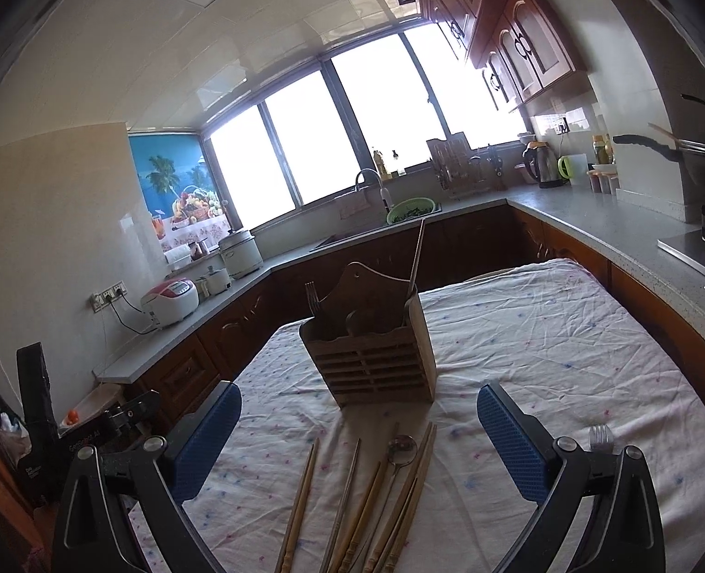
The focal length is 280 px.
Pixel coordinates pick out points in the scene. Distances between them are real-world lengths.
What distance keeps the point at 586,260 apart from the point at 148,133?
2805mm

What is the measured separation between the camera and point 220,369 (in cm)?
122.0

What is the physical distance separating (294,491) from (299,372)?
27.8cm

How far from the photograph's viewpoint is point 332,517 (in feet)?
0.722

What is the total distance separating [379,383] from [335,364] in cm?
6.2

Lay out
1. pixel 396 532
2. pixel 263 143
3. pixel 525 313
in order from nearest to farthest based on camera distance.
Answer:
pixel 396 532
pixel 525 313
pixel 263 143

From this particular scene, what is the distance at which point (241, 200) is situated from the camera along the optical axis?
97.87 inches

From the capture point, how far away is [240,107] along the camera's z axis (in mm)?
2084

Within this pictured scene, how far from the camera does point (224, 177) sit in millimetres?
2427

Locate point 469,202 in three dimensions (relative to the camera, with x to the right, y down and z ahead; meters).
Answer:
(0.633, -0.463, 1.410)

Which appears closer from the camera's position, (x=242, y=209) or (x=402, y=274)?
(x=402, y=274)

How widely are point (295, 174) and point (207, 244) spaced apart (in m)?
0.949

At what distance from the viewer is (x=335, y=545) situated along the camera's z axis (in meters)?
0.185

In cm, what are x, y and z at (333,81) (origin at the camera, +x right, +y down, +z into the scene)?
(-16.4, -166.7, 186.7)

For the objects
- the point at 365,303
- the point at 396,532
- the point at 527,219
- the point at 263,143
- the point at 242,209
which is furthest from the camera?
the point at 242,209

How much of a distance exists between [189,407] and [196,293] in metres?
0.632

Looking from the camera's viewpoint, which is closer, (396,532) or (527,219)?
(396,532)

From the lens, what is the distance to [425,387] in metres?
0.334

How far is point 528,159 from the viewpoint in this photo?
3.896 ft

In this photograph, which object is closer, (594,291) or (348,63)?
(594,291)

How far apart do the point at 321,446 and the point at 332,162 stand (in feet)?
7.228

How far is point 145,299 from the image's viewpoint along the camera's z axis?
123.9 cm

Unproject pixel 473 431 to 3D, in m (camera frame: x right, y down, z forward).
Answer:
(0.135, 0.160, 0.266)
